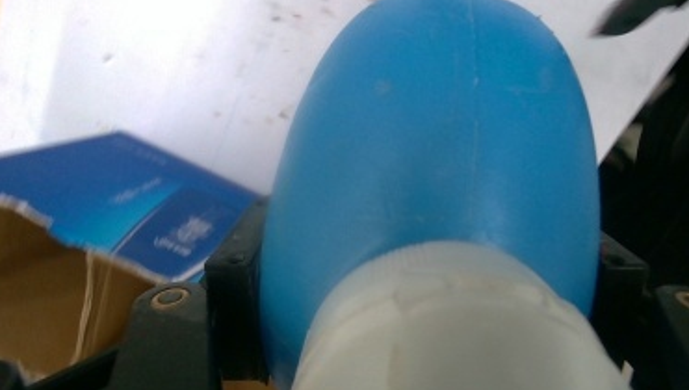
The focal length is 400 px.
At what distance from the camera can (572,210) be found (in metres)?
0.077

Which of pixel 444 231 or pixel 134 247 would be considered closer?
pixel 444 231

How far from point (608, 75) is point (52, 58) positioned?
18.16 inches

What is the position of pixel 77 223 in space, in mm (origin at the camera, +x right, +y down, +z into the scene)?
(-148, 16, 229)

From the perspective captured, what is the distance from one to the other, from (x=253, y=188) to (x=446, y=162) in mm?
311

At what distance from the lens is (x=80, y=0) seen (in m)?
0.335

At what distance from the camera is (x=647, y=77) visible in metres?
0.308

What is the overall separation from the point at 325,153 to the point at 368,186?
1.2cm

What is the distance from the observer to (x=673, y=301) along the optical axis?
7.3 centimetres

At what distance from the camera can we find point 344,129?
0.265 ft

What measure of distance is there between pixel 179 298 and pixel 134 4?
1.095ft

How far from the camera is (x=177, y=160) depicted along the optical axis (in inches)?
14.10

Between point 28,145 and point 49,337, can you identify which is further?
point 28,145

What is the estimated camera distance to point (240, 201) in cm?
34.0

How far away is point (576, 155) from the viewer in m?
0.079

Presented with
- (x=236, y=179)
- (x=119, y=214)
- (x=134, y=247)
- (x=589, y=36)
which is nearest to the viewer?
(x=134, y=247)

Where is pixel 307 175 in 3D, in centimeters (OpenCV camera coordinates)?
(-0.8, -0.4, 8.3)

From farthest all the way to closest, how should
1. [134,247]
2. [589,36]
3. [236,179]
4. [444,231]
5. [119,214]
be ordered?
[236,179], [589,36], [119,214], [134,247], [444,231]

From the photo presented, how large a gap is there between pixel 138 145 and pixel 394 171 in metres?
0.334

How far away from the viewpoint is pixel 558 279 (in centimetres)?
7.5

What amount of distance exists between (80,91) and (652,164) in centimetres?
68.7

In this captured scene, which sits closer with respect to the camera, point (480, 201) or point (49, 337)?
point (480, 201)

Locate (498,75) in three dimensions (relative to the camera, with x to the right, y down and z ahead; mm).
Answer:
(31, -24, 79)
